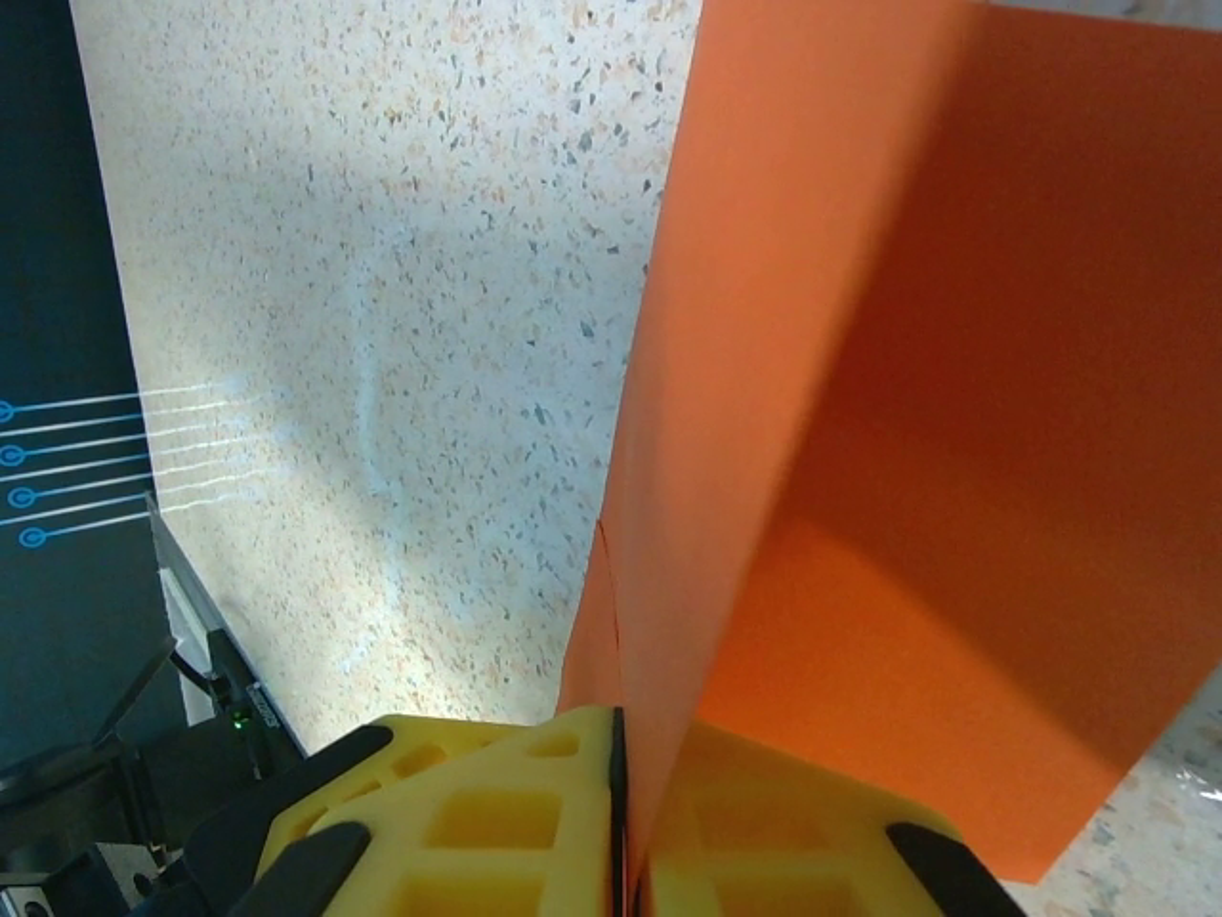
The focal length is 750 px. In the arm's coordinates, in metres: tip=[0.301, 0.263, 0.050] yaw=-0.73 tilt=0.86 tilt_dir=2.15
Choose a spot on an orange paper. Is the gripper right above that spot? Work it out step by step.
Orange paper: pixel (909, 543)
Where the gripper would land: (730, 685)
Error right in the picture ≈ 0.021 m
Error up in the picture ≈ 0.026 m
Picture right, in the arm's axes = (cos(yaw), sin(yaw)) = (cos(-0.73), sin(-0.73)) = (0.745, -0.667)
Picture up, in the arm's axes = (-sin(yaw), cos(yaw)) = (0.667, 0.745)
Move = error right × picture right + error up × picture up = 0.021 × (0.745, -0.667) + 0.026 × (0.667, 0.745) = (0.033, 0.005) m
Goal = tip + move = (0.301, 0.263) + (0.033, 0.005) = (0.334, 0.268) m
Length of the move = √(0.033² + 0.005²) = 0.033 m
Lined up (within 0.02 m)? 0.033 ≥ 0.02, so no
